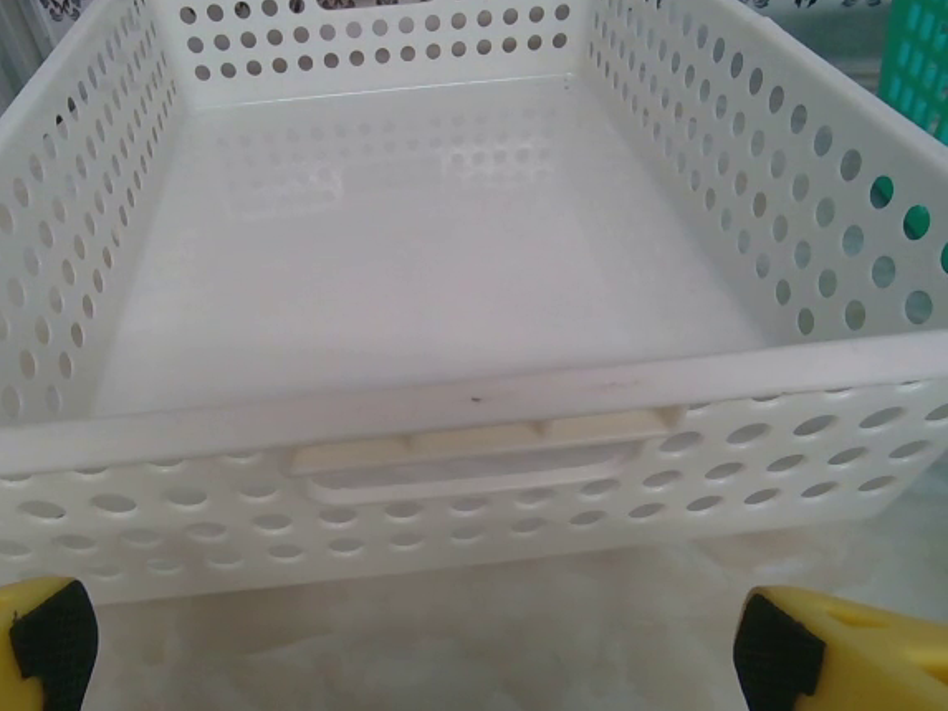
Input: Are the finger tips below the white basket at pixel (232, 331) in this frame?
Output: Yes
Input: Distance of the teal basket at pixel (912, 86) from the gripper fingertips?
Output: Approximately 28.8 centimetres
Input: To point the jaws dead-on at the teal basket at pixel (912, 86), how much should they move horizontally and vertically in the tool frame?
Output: Right 19.2 centimetres, up 6.4 centimetres
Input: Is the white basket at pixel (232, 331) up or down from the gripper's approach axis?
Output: Down
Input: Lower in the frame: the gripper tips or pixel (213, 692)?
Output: Pixel (213, 692)
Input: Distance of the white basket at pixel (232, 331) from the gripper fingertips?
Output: Approximately 17.4 centimetres
